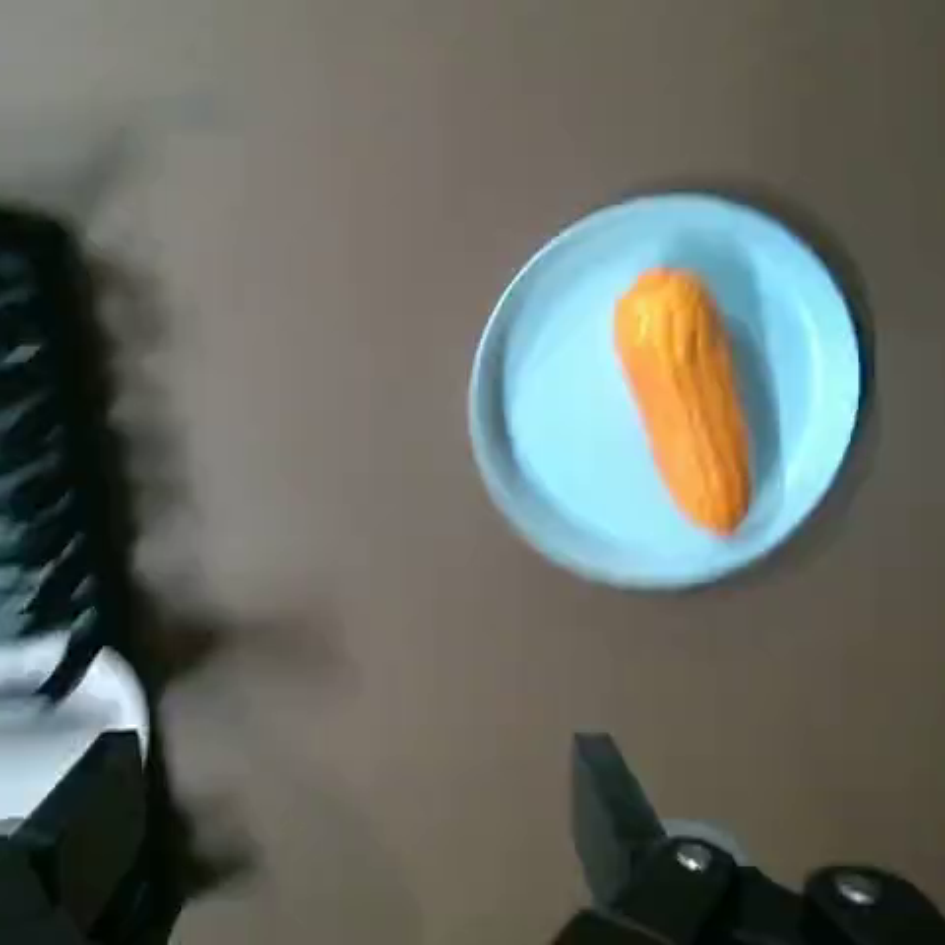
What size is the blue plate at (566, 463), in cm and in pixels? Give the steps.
Actual size ≈ 19.1 cm
Opposite edges: (523, 535), (808, 249)
Apparent size = √((808 - 523)² + (535 - 249)²) = 404 px
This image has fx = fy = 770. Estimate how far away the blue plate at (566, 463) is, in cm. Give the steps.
Depth = focal length · actual size / apparent size = 770 · 19.1 / 404 = 36.4 cm
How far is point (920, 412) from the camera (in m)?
0.380
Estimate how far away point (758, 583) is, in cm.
40.1
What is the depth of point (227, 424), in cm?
39.2
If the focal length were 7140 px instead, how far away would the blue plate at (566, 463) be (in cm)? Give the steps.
Depth = focal length · actual size / apparent size = 7140 · 19.1 / 404 = 337.6 cm
